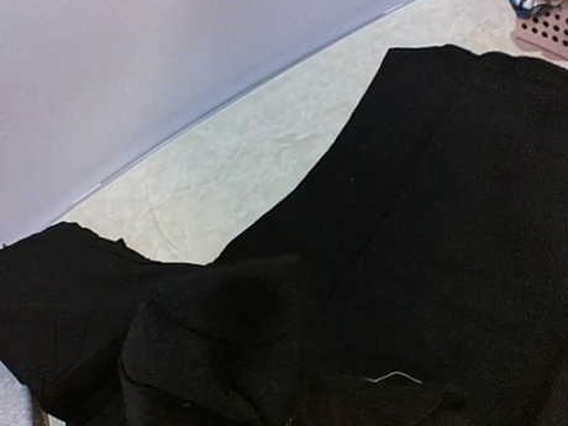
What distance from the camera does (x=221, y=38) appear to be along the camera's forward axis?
474mm

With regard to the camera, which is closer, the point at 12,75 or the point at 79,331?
the point at 79,331

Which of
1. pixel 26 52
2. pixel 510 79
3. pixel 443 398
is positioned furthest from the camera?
pixel 510 79

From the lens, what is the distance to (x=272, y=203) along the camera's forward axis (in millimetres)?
398

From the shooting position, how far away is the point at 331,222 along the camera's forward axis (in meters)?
0.36

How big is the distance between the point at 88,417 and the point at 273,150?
12.52 inches

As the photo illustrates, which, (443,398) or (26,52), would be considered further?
(26,52)

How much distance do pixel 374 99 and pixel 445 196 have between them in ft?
0.51

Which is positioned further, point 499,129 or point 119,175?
point 119,175

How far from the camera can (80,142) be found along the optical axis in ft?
1.49

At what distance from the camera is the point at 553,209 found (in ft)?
1.01

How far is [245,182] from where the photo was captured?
1.392 feet

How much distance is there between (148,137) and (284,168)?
7.62 inches

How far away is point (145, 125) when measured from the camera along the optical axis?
48.9cm

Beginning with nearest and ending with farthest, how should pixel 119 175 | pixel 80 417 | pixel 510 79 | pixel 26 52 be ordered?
pixel 80 417
pixel 26 52
pixel 510 79
pixel 119 175

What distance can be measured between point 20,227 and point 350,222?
40.9 cm

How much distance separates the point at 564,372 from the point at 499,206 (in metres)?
0.15

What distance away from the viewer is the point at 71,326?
31.2 cm

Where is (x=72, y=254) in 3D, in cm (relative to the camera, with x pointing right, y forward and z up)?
(-21.4, 38.8, -4.4)

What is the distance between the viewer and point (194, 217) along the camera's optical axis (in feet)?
1.35

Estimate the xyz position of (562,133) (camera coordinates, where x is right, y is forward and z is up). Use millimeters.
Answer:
(276, 348, 75)

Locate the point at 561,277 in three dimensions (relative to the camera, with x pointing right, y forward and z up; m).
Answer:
(0.213, 0.274, -0.051)

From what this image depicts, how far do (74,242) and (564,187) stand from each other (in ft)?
1.58
